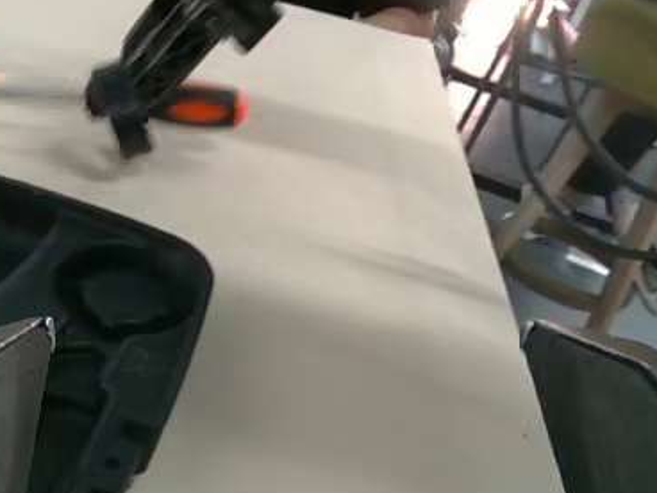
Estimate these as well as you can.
Operator: camera to the surface at (24, 415) longer than camera to the surface at (290, 145)? True or false?
Robot: False
Operator: Along the camera's optical axis, how much farther is the surface at (347, 268) than the surface at (375, 459)? A rough figure will do. Say it as you would aloud.
Robot: Ten centimetres
Operator: Could you estimate how far the surface at (318, 192) is from the camera? A rough figure will do. Say it as you would aloud.
Robot: Forty-one centimetres
Operator: How far does the surface at (416, 302) lie from the point of view of this shot? A rough figure will do. Say it as you would aloud.
Robot: Thirty-five centimetres
